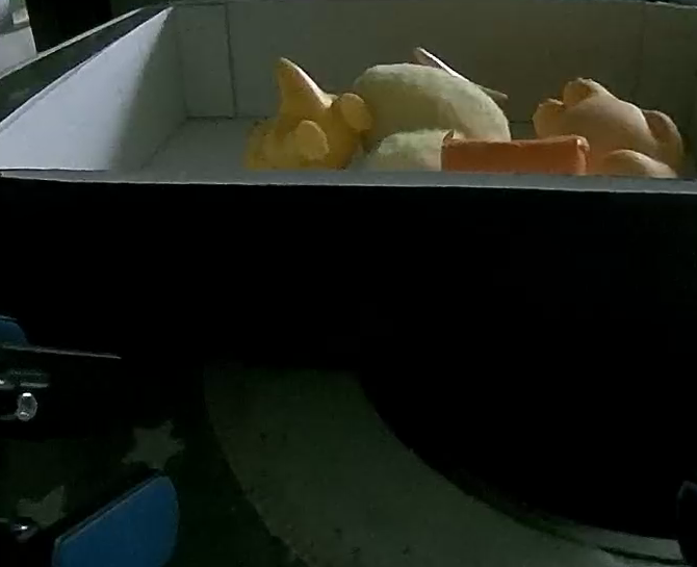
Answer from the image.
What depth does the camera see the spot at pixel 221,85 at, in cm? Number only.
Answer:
39.3
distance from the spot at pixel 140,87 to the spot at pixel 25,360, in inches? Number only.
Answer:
9.9
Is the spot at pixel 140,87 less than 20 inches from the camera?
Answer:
Yes
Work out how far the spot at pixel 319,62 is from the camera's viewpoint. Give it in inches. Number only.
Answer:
14.7
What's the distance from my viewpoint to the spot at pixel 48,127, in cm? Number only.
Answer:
28.9
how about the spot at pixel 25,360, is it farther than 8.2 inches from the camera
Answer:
No
